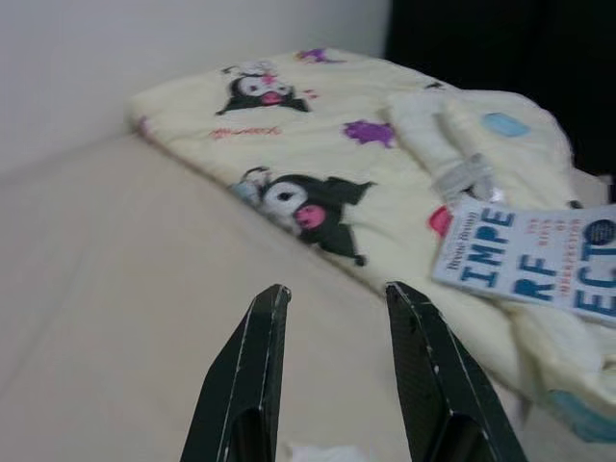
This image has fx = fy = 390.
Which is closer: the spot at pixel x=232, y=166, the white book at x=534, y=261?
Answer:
The white book at x=534, y=261.
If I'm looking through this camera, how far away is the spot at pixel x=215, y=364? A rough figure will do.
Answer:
Around 8 cm.
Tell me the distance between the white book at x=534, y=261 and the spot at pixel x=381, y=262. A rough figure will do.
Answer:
Around 20 cm.
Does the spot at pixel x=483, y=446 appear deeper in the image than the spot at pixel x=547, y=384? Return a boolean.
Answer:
False
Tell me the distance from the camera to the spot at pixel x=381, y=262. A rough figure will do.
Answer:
Around 56 cm.
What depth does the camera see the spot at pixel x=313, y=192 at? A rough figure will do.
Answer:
Around 65 cm.
